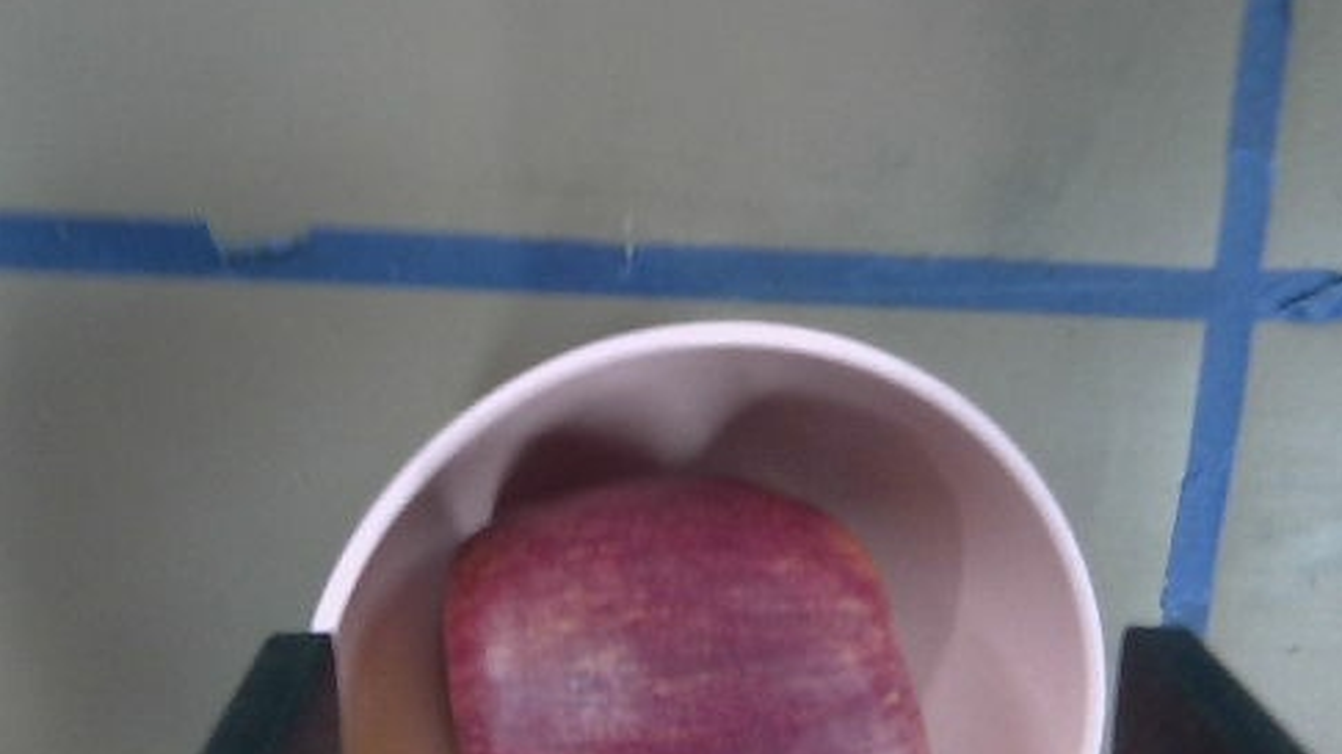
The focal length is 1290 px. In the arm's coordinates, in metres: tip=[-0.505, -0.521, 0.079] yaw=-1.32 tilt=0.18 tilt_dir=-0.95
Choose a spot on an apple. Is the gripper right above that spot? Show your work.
Apple: at (691, 733)
Where the gripper would land: (689, 612)
Gap right in the picture ≈ 0.000 m
Gap up in the picture ≈ -0.016 m
Picture right, in the arm's axes = (cos(yaw), sin(yaw)) = (cos(-1.32), sin(-1.32)) = (0.248, -0.969)
Picture up, in the arm's axes = (-sin(yaw), cos(yaw)) = (0.969, 0.248)
Move = gap right * picture right + gap up * picture up = 0.000 * (0.248, -0.969) + (-0.016) * (0.969, 0.248) = (-0.016, -0.004) m
Target = tip + move = (-0.505, -0.521) + (-0.016, -0.004) = (-0.521, -0.525) m
Distance to move = sqrt((-0.016)^2 + (-0.004)^2) = 0.016 m
Lined up (within 0.02 m)? 0.016 < 0.02, so yes
